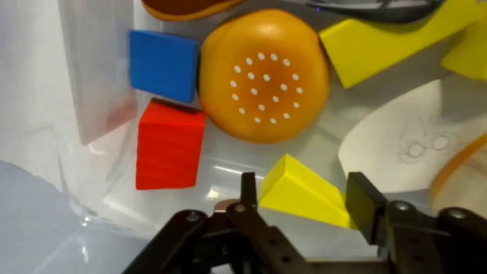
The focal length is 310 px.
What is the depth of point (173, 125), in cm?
17.0
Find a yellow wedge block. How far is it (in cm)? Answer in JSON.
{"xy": [305, 193], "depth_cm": 16.0}
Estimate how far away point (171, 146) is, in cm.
17.6
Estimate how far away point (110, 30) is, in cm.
14.7
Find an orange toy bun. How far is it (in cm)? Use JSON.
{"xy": [265, 75], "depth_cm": 15.4}
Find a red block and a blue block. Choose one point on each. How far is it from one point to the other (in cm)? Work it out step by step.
Red block: pixel (170, 147), depth: about 17.7 cm
Blue block: pixel (163, 64), depth: about 16.2 cm
Gap across the image: about 4.3 cm
Depth gap = 17.7 - 16.2 = 1.5 cm
Total distance = sqrt(gap across the image^2 + depth gap^2) = sqrt(4.3^2 + 1.5^2) = 4.6 cm
